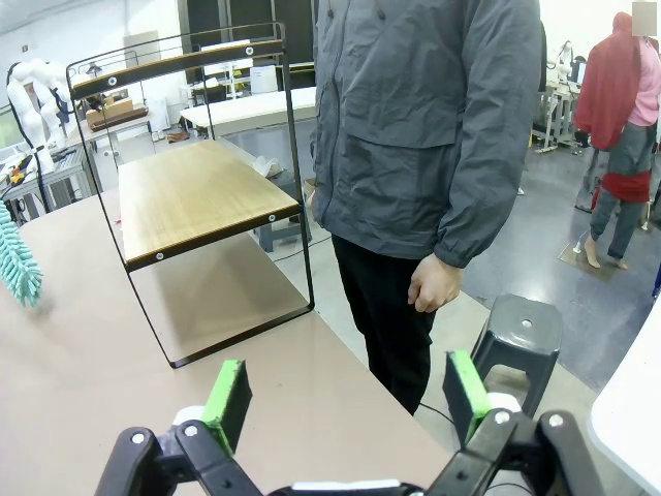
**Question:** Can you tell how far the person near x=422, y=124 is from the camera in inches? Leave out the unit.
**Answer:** 20.1

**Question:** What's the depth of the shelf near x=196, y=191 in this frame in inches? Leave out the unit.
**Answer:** 18.7

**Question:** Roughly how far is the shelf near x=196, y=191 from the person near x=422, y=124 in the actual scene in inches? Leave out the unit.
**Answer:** 13.2

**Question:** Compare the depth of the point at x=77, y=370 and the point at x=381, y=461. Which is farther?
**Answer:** point at x=77, y=370

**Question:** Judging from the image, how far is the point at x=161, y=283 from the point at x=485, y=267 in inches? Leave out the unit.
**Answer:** 70.9

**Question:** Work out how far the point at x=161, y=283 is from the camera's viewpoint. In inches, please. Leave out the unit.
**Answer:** 22.8

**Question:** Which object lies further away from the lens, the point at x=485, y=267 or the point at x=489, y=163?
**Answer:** point at x=485, y=267

